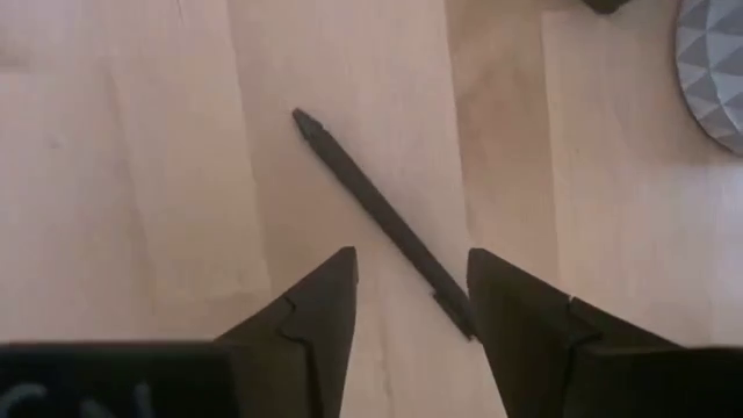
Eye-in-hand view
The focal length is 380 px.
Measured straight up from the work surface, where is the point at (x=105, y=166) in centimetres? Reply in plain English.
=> Its height is 0.0 centimeters.
